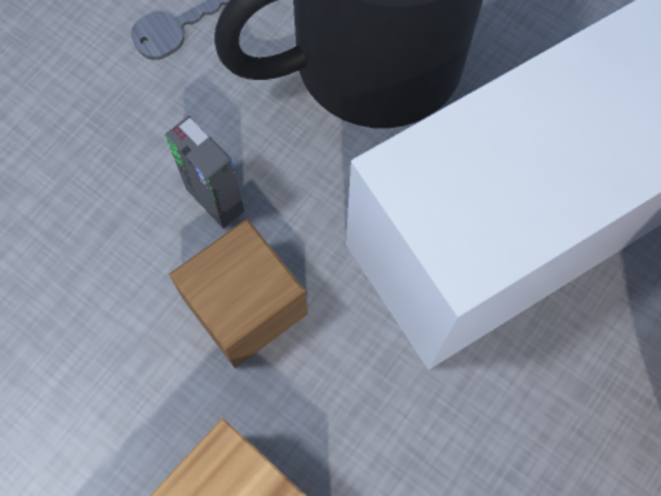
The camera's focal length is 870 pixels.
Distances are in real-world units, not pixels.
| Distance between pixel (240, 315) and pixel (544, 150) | 125 millimeters |
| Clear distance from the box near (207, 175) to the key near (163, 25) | 63 millimeters |
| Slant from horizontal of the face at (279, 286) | 0° |
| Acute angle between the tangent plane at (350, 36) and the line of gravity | 0° |
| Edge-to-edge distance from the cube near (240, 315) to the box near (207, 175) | 15 millimeters |
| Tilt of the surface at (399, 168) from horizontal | 0° |
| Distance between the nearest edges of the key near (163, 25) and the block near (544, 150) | 124 millimeters |
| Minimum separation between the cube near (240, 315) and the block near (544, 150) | 30 millimeters |
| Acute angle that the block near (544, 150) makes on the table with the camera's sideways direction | 32° |
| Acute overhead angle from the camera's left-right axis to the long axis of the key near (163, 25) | 33° |
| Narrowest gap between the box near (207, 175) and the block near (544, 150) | 47 millimeters |
